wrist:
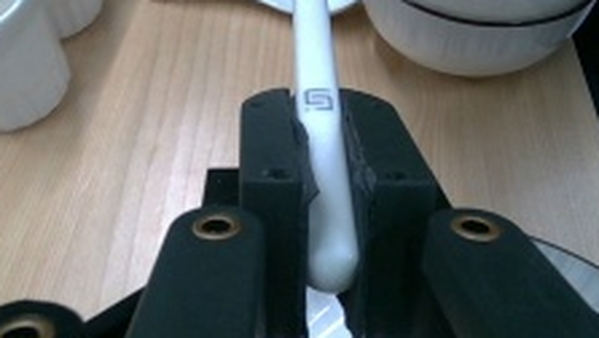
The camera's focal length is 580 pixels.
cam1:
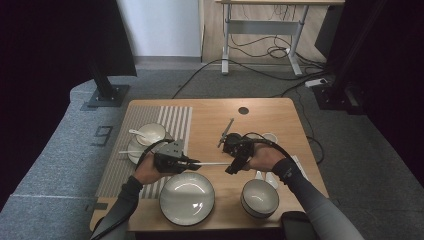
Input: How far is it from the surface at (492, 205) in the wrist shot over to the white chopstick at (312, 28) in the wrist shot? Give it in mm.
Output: ~157 mm.
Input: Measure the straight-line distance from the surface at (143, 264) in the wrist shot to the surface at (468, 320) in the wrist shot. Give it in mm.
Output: ~205 mm.
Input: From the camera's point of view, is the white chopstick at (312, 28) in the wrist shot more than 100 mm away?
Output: Yep.
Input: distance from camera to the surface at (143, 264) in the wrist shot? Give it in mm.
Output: ~250 mm.
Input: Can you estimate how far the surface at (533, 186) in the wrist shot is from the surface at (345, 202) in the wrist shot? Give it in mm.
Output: ~205 mm.
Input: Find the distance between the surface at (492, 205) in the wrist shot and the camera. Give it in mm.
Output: ~267 mm.
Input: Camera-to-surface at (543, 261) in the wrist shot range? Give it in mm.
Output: ~71 mm.
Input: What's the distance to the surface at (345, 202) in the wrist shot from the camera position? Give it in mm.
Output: ~95 mm.
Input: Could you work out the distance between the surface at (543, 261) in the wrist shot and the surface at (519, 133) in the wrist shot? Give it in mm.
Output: ~235 mm.
